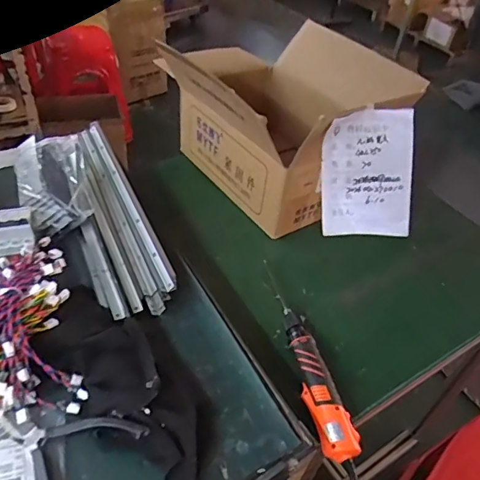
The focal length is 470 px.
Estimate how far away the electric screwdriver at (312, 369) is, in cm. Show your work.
Opposite edges: (263, 261), (357, 456)
Physical size parallel to the image plane ~ 33.1 cm
Apparent size = sqrt((357 - 263)**2 + (456 - 261)**2) = 216 px
Distance = focal length * physical size / apparent size = 470 * 33.1 / 216 = 72.0 cm
